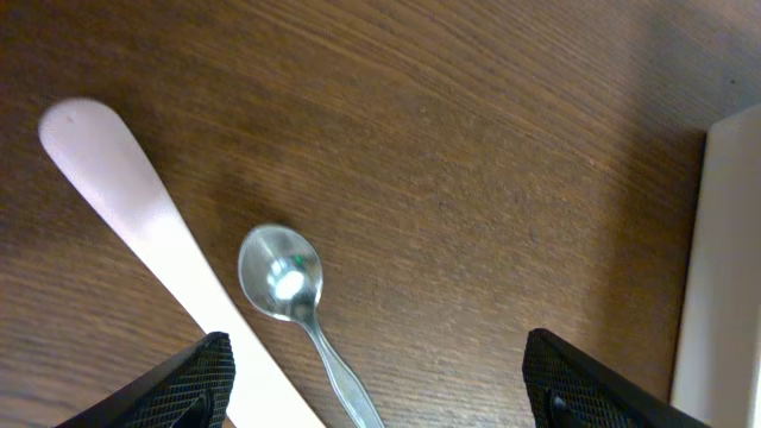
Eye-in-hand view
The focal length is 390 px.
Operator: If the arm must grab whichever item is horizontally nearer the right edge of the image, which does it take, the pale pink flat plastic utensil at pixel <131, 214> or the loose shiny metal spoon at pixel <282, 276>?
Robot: the loose shiny metal spoon
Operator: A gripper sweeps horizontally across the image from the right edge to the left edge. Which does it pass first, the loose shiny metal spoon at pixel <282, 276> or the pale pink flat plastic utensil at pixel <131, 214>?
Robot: the loose shiny metal spoon
